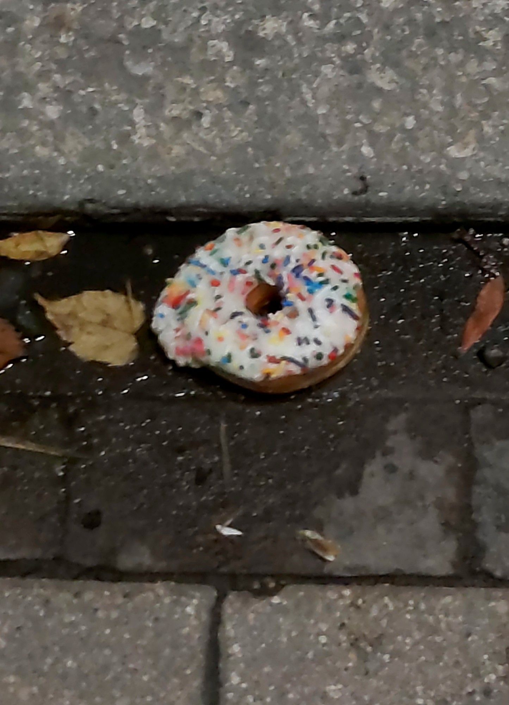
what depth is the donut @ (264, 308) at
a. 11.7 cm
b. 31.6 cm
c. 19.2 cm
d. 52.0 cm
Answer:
d
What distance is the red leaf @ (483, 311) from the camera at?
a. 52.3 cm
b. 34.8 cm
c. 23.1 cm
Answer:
a
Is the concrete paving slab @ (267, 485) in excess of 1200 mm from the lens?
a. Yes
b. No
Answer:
b
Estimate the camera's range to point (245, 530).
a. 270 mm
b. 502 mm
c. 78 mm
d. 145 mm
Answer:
b
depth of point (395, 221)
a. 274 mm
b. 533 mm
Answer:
b
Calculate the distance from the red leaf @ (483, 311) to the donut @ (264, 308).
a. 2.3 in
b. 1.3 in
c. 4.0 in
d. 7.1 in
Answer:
c
